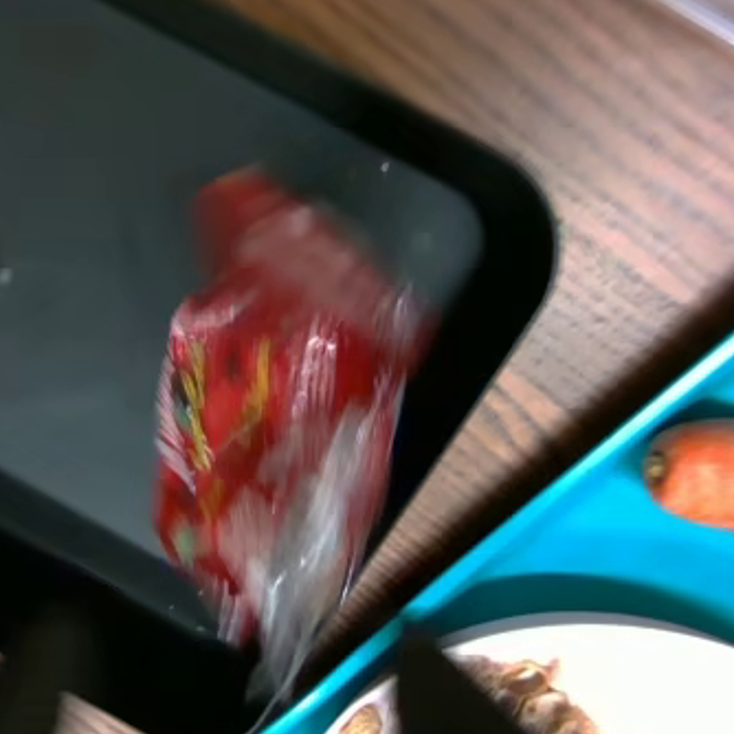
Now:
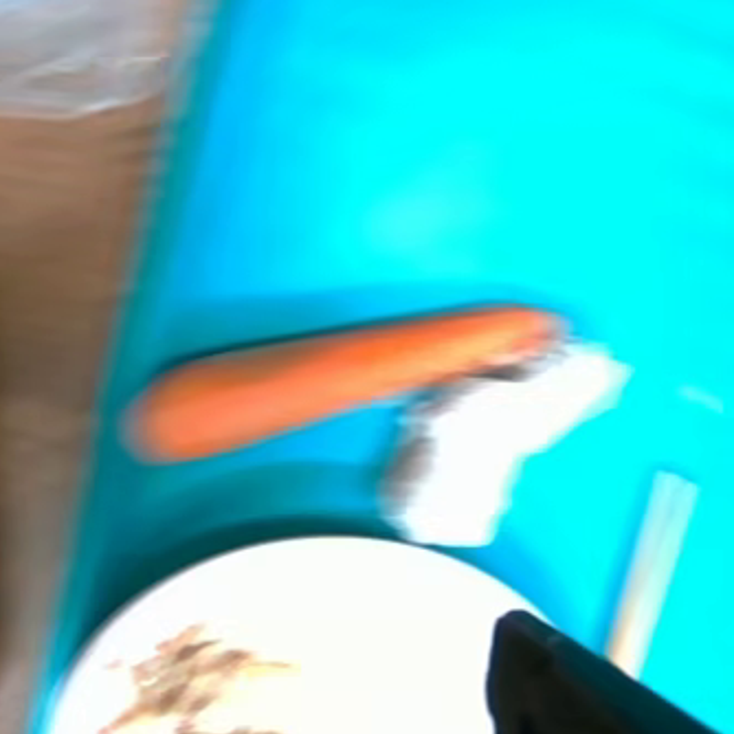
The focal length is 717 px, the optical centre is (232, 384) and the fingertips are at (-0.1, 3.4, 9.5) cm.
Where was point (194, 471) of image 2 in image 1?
[674, 527]
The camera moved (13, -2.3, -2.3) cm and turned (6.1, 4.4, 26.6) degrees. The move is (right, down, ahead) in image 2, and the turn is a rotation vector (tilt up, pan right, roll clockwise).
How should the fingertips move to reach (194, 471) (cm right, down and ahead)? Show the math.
In image 1: (674, 527)
Lens distortion: small
With the camera's turn undone = (674, 527) rotated by (-6.1, -4.4, -26.6) degrees = (641, 401)
Shift in x = 641 − 194 = 447 px
Pixels from centre = 641 − 232 = 409 px
Depth = (focal length × move right − pixels from centre × move ahead) ÷ shift = (717 × 13 − 409 × (-2.3)) ÷ 447 = (9321 − (-940.7)) ÷ 447 = 10261.7 ÷ 447 = 23.0 cm
Right of the camera = (x − centre x) × depth ÷ focal length = (194 − 232) × 23.0 ÷ 717 = -1.2 cm
Down from the camera = (y − centre y) × depth ÷ focal length = (471 − 384) × 23.0 ÷ 717 = 2.8 cm
From the fingertips = (right, down, depth) − fingertips = (-1.2, 2.8, 23.0) − (-0.1, 3.4, 9.5) = (-1.1, -0.6, 13.5) cm
Is that point where the fingertips would close? no
